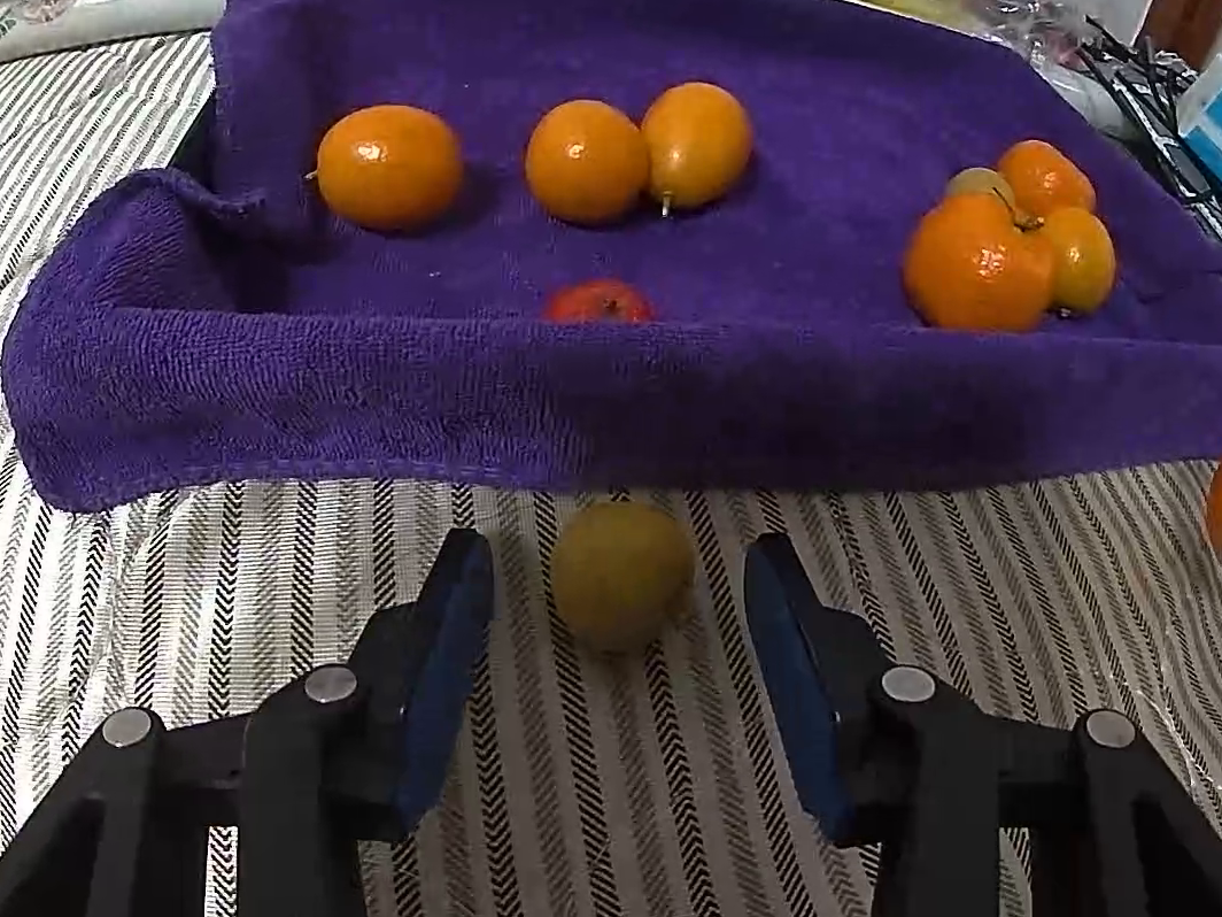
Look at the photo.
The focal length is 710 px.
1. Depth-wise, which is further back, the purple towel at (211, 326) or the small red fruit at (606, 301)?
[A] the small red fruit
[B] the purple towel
A
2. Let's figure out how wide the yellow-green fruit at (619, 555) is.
2.3 cm
